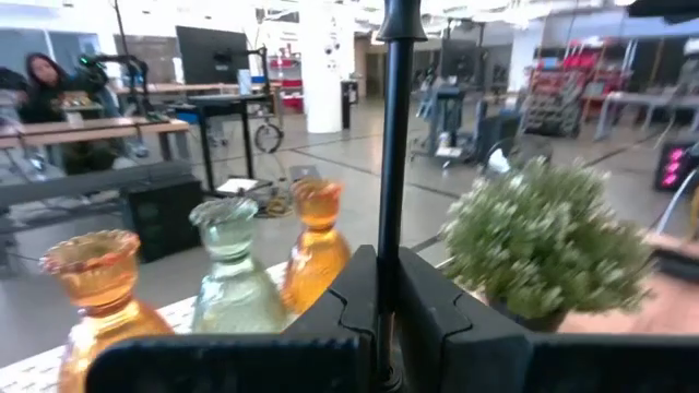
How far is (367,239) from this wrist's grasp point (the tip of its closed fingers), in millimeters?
2426

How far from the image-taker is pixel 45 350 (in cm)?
156.7

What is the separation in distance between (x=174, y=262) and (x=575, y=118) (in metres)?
5.29

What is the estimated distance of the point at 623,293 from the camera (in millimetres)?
290

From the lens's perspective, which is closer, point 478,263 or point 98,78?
point 478,263

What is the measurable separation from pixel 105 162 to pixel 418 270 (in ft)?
11.21

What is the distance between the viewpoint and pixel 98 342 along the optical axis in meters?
0.17

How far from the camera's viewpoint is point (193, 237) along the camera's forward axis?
243.0cm

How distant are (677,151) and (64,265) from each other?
462.7 centimetres

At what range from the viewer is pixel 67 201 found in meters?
2.43

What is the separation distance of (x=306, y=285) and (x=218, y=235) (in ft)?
0.26

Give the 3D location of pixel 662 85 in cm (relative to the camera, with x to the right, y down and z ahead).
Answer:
(399.0, -147.6, 450.7)

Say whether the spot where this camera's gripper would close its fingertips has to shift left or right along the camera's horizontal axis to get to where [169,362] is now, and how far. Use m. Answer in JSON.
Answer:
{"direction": "left", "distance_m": 0.029}

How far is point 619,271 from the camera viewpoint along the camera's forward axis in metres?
0.29

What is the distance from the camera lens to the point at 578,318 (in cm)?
45.9

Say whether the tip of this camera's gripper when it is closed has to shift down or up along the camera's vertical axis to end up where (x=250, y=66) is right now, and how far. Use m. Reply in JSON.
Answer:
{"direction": "up", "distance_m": 1.206}

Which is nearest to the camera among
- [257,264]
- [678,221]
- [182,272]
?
[257,264]

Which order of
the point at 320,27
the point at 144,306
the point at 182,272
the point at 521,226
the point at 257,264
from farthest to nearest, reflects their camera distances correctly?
the point at 320,27 > the point at 182,272 > the point at 521,226 > the point at 257,264 > the point at 144,306

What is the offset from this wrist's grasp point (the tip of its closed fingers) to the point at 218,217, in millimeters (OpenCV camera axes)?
(-91, -8, 104)

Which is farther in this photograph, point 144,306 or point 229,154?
point 229,154

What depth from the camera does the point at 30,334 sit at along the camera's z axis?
167.1cm

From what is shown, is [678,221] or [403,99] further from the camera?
[678,221]

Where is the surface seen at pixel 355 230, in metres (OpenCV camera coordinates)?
(0.022, 0.228, 2.640)

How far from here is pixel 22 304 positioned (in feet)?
6.20

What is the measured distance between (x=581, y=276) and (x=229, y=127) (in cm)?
463.8

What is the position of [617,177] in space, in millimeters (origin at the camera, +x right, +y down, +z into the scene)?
(2882, -249, 3807)

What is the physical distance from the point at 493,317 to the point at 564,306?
30.8cm
